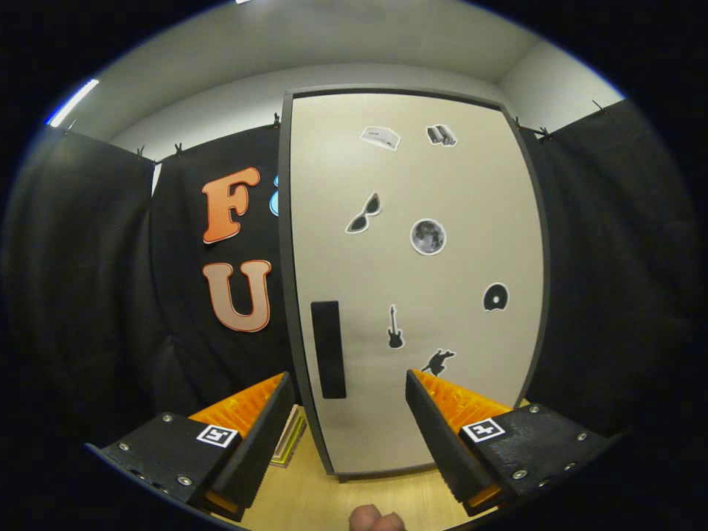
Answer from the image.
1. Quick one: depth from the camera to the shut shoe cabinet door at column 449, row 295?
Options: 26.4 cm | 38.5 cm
26.4 cm
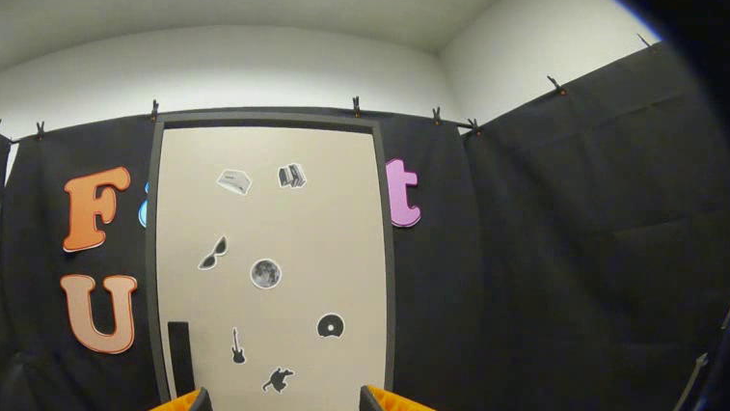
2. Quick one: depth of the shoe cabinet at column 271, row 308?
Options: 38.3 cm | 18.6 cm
38.3 cm
